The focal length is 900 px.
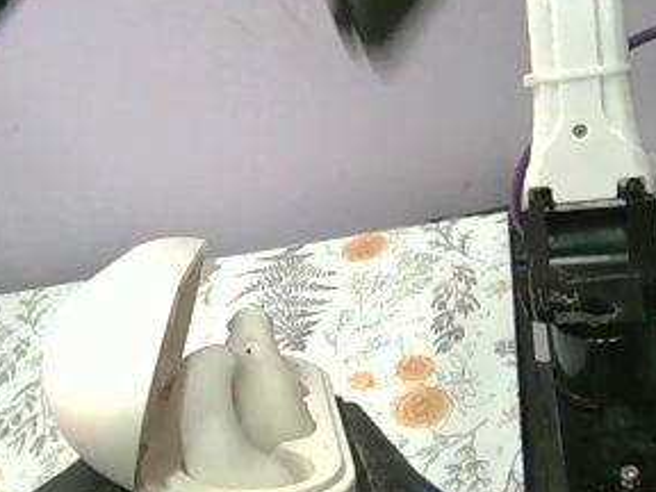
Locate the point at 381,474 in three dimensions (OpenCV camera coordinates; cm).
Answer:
(0.6, 2.7, 10.5)

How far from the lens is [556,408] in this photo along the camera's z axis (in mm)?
560

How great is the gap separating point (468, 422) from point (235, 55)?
382 millimetres

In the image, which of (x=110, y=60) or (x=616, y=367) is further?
(x=110, y=60)

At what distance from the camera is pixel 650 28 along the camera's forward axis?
2.409ft

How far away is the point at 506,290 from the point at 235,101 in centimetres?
29.5

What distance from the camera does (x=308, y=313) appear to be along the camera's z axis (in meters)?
0.729

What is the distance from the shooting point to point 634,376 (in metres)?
0.530

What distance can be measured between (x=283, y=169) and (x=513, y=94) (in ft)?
0.700

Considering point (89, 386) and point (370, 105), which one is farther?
point (370, 105)

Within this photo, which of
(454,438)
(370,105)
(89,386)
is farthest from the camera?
(370,105)

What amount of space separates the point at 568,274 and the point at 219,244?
47.1cm

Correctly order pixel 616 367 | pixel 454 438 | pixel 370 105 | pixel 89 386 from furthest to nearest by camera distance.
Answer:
pixel 370 105, pixel 454 438, pixel 616 367, pixel 89 386

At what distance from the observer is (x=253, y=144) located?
2.707ft

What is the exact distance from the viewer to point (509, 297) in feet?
2.226

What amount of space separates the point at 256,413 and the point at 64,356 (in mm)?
24

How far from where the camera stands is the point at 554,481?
0.521 m

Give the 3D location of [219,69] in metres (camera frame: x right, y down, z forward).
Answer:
(-0.095, -0.153, 0.788)

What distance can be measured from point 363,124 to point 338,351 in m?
0.227

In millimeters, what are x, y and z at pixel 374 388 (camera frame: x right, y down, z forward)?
(32, 101, 630)

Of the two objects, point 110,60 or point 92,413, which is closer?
point 92,413

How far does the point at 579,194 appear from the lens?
47.8 centimetres

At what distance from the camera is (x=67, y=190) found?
34.34 inches
